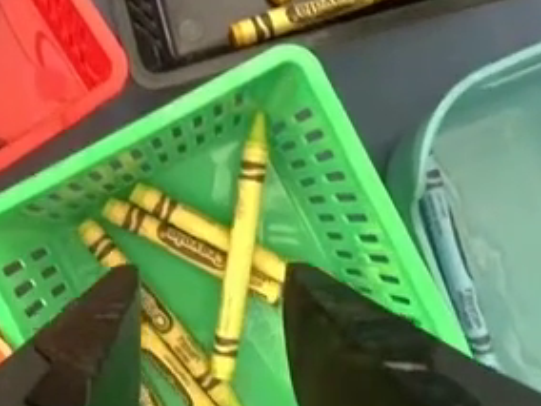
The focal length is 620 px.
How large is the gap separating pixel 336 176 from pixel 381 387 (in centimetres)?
12.1

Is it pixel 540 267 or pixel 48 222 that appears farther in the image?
pixel 540 267

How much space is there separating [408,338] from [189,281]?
152 millimetres

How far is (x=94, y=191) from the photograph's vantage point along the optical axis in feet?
0.634

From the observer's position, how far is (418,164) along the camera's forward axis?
0.181m

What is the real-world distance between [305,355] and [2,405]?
5.1 centimetres

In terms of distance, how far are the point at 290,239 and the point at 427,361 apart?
156 millimetres

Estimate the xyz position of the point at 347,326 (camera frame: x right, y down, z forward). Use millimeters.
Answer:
(9, 16, 83)

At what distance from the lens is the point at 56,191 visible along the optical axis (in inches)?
6.71

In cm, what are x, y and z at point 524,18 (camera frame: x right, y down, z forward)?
(9.0, -6.7, 24.4)

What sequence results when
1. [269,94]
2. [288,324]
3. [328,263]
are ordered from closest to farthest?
1. [288,324]
2. [269,94]
3. [328,263]

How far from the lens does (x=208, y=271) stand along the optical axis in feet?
0.722

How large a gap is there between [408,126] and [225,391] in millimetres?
116

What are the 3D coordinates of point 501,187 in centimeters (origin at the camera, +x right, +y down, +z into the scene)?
(8.1, -0.6, 24.2)

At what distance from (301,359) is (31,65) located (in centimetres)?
16.2

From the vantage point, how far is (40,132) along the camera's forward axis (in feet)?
0.525

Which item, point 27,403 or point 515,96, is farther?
point 515,96

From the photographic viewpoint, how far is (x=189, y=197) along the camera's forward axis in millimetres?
224

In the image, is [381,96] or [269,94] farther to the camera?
[381,96]

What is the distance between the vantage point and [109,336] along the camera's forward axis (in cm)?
7.3

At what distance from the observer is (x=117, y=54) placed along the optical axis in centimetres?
16.3

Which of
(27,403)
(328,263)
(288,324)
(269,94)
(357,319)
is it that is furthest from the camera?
(328,263)

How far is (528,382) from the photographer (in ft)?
0.795
